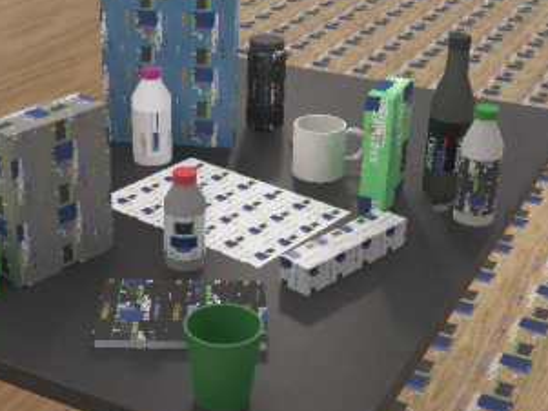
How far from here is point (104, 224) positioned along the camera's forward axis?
51.20 inches

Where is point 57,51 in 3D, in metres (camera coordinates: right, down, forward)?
(-0.405, -0.288, 1.885)

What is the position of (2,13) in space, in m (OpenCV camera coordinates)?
(-0.464, -0.330, 1.719)

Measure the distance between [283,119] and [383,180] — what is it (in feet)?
1.14

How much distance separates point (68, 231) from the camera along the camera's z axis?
4.114 ft

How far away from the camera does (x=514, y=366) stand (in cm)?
241.9

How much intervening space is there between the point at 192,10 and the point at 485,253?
0.57 m

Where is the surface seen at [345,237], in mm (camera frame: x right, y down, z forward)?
(88, 40, 1296)

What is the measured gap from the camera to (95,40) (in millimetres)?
1992

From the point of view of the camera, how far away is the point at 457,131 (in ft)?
4.79

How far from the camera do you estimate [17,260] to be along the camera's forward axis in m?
1.21

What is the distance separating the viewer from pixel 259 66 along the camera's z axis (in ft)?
5.45

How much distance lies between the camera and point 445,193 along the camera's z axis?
1.50 metres

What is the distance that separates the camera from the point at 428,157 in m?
1.49
